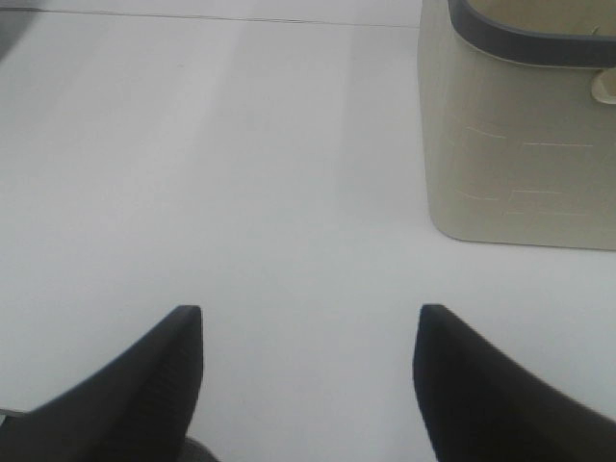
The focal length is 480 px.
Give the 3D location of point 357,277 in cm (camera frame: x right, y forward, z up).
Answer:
(4.2, 41.0, -5.4)

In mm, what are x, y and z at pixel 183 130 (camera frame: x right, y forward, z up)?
(-140, 541, 94)

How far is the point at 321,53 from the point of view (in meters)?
0.628

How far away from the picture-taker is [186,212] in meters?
0.464

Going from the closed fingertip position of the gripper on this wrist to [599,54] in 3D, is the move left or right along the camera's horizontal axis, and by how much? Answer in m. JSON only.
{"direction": "right", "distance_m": 0.158}

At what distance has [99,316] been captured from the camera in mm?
397

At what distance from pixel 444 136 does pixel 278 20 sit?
41.3 cm

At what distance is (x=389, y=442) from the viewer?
0.328 meters

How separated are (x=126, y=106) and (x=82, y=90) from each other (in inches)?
2.75

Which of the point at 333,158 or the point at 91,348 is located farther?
the point at 333,158

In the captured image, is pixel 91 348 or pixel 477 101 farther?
pixel 91 348

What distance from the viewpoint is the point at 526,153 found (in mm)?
334

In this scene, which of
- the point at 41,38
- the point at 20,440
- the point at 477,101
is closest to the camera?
the point at 20,440

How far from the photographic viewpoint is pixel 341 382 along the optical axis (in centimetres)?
35.4

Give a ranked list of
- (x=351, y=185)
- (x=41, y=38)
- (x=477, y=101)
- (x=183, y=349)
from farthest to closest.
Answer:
(x=41, y=38) > (x=351, y=185) > (x=477, y=101) > (x=183, y=349)

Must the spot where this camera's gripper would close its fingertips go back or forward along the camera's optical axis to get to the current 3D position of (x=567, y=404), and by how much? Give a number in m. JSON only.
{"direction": "back", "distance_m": 0.044}

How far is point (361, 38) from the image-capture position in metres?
0.646

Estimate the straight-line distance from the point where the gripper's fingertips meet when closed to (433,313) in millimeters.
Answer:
31

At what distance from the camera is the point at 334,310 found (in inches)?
15.42

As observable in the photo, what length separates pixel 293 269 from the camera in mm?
418

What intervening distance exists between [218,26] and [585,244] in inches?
21.05

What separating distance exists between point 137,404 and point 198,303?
33.2 cm

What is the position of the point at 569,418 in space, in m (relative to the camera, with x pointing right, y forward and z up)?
(0.039, 0.072, -0.030)

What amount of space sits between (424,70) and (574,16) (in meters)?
0.195

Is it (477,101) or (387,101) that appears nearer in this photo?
(477,101)

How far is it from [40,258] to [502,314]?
1.308 ft

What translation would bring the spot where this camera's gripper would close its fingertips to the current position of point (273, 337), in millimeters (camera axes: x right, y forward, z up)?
(-27, 259, -65)
